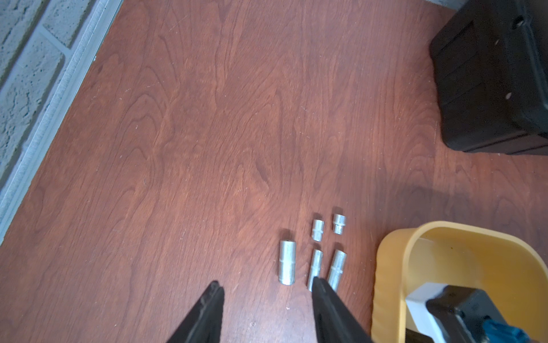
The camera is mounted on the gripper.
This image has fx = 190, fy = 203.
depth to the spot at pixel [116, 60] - 0.285 m
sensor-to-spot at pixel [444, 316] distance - 0.148 m
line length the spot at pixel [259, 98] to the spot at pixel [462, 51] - 0.294 m
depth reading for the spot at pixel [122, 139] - 0.263 m
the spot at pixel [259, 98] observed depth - 0.288 m
